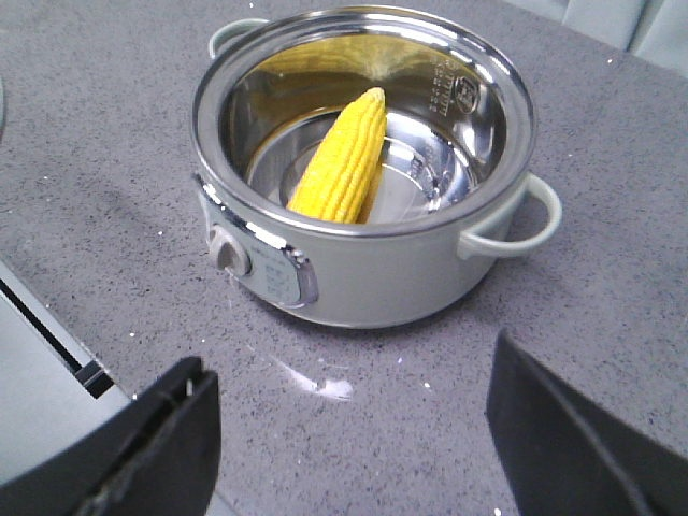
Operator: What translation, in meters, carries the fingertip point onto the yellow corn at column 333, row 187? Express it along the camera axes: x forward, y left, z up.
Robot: (0.260, 0.008, 0.073)
